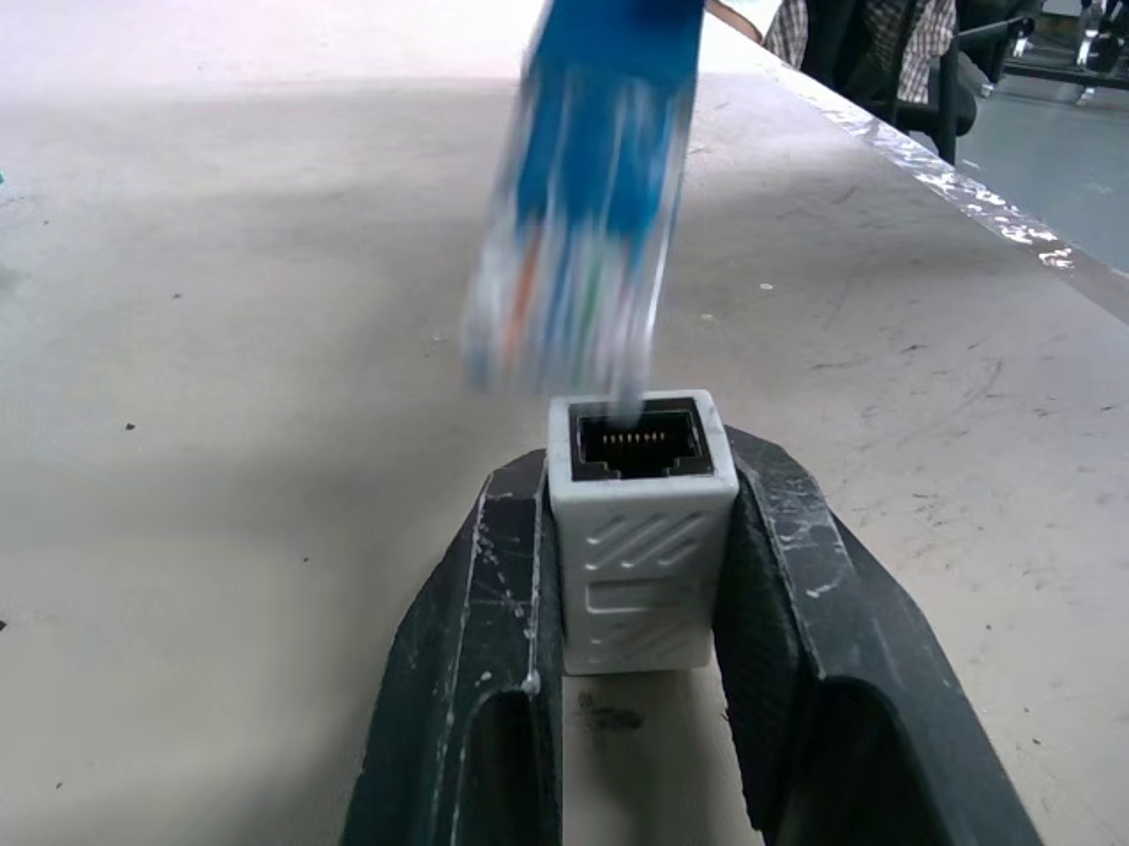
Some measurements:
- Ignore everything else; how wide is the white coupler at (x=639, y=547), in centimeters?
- 1.9 cm
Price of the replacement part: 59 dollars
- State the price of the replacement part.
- The replacement part costs 59 dollars.
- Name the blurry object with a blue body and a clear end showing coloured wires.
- It is a network cable with a clear plug on its end.
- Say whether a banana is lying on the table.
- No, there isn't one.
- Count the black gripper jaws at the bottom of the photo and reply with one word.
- Two
